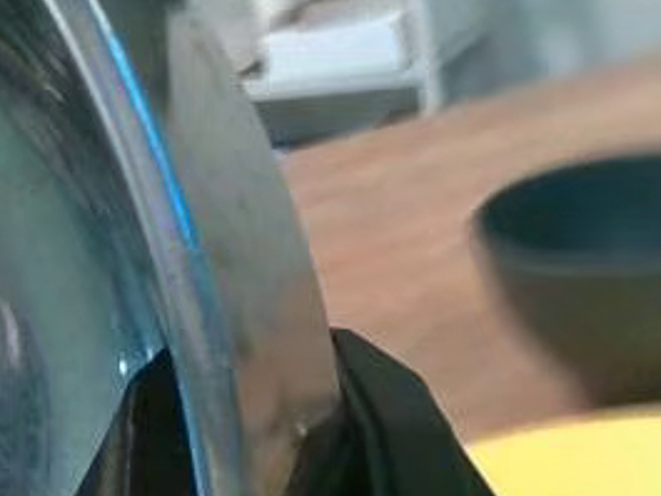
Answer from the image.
(1) Measured from the camera, is pixel [303, 449] farther than pixel [28, 208]? Write 1 for yes and 0 for no.
Solution: 0
(2) Pixel [357, 442] nearer to the lens than pixel [487, 248]? Write 1 for yes and 0 for no.
Solution: 1
(3) Please report the distance between the lens and pixel [220, 424]. No need to be exact.
Solution: approx. 0.06 m
(4) Pixel [53, 18] — depth? No need to be exact.
Solution: approx. 0.06 m
(5) In this picture, how far from the camera is pixel [140, 422]? No need to be exact.
Solution: approx. 0.08 m
(6) Work out how far pixel [357, 442] is from pixel [28, 208]. No need to be exact.
Solution: approx. 0.05 m
(7) Straight-line distance, pixel [303, 449] to pixel [220, 424]? No need to be exact.
Solution: approx. 0.01 m
(8) How much distance lies between pixel [140, 422] and pixel [53, 18], point to point? No need to be exact.
Solution: approx. 0.03 m
